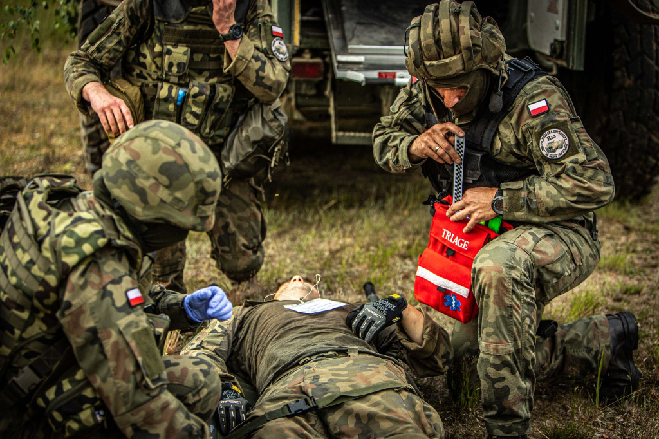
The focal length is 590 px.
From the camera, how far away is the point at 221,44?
2.98m

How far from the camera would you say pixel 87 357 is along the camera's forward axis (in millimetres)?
1611

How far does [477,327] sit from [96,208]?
1.87 m

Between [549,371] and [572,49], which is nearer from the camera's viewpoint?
[549,371]

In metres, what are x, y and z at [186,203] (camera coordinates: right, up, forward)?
(-0.42, 0.05, 1.73)

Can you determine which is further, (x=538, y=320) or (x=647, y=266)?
(x=647, y=266)

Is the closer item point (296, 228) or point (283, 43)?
point (283, 43)

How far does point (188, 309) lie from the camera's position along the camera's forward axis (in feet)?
7.22

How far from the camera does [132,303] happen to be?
5.36ft

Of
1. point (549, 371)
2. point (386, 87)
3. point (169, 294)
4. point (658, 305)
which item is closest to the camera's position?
point (169, 294)

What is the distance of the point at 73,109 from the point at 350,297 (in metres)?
4.86

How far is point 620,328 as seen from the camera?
2.87 meters

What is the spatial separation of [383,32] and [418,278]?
8.51ft

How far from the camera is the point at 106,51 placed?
291 centimetres

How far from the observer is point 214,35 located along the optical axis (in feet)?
9.71

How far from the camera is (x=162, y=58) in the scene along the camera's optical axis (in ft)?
9.66

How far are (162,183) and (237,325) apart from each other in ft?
3.46

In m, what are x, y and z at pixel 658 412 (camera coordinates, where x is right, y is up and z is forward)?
(1.43, -0.84, 2.58)

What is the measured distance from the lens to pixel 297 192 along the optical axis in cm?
527

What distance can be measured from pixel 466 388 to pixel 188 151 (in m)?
1.71

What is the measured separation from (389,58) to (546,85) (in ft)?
6.64

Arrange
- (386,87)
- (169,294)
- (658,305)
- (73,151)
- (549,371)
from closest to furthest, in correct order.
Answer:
(169,294) < (549,371) < (658,305) < (386,87) < (73,151)

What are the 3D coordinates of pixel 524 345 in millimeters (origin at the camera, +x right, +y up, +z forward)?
(762, -493, 2303)
